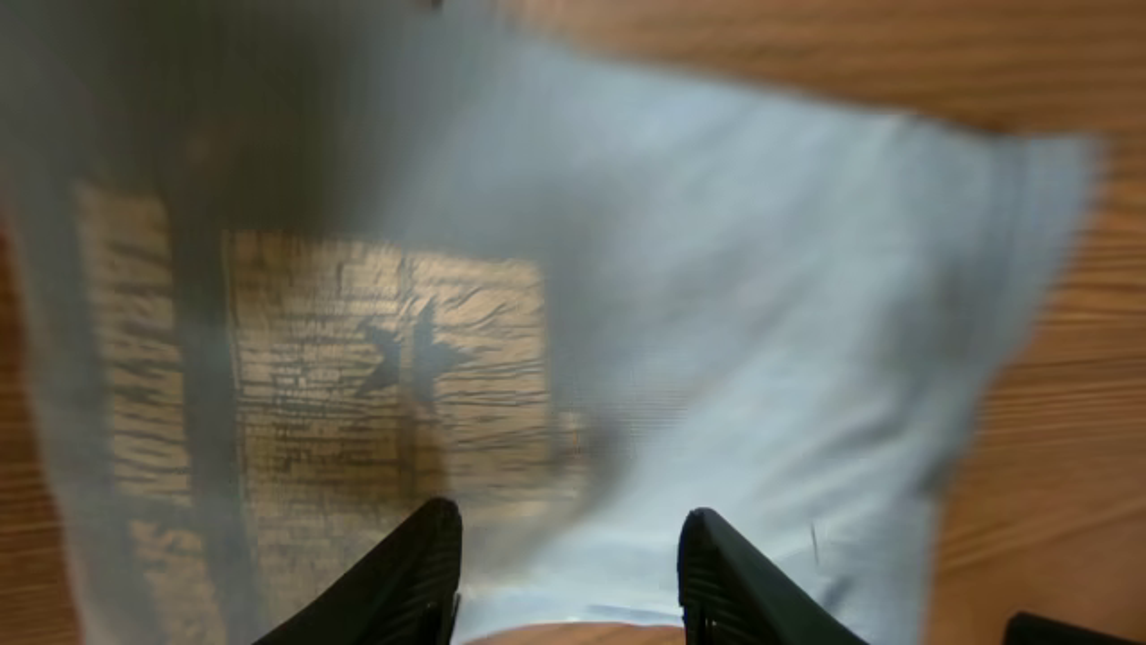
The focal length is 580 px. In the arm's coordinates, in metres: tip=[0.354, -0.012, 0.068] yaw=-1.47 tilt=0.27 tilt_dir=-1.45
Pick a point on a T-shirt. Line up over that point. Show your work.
T-shirt: pixel (468, 262)
Where the gripper would land: (498, 329)
Offset right in the picture ~ -0.007 m
Offset up in the picture ~ 0.021 m
Picture right, in the arm's axes = (cos(yaw), sin(yaw)) = (cos(-1.47), sin(-1.47)) = (0.101, -0.995)
Picture up, in the arm's axes = (-sin(yaw), cos(yaw)) = (0.995, 0.101)
Move = offset right * picture right + offset up * picture up = -0.007 * (0.101, -0.995) + 0.021 * (0.995, 0.101) = (0.020, 0.009) m
Target = tip + move = (0.354, -0.012) + (0.020, 0.009) = (0.374, -0.003) m
Distance to move = sqrt(0.020**2 + 0.009**2) = 0.022 m
Lined up before moving (within 0.02 m)? 0.022 >= 0.02, so no
